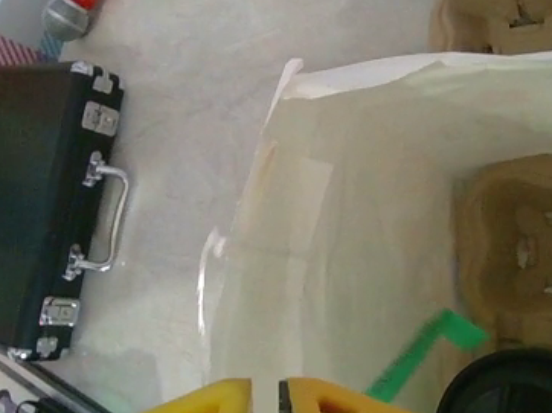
How far is the thin green stick near (x=462, y=332) to the black case near (x=29, y=206)?
Answer: 42.0 cm.
How far from the camera would you say the thin green stick near (x=462, y=332) is?
Answer: 35.9 cm.
Is the spot at (x=447, y=134) further back in the scene than the spot at (x=66, y=314)? (yes/no)
Answer: No.
Is the black case near (x=29, y=206) farther from the camera than the spot at (x=360, y=14)? (yes/no)
Answer: Yes.
Estimate the camera's range to the spot at (x=351, y=250).
Answer: 26.2 cm.
closest to cam between the spot at (x=64, y=107) and the spot at (x=459, y=253)?
Answer: The spot at (x=459, y=253).
Give the 3D distance separating the spot at (x=214, y=200) and the spot at (x=459, y=253).
Answer: 24.1 cm.
